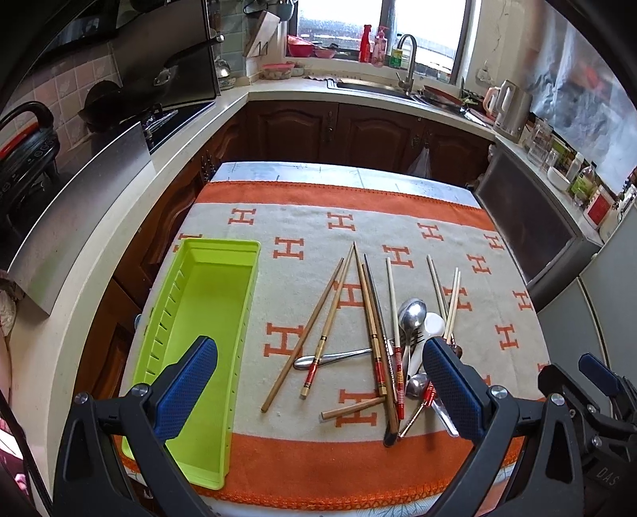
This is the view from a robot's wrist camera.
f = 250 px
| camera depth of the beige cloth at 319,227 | 407 mm |
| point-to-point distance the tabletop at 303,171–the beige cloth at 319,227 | 194 mm |
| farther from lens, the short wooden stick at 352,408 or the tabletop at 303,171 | the tabletop |
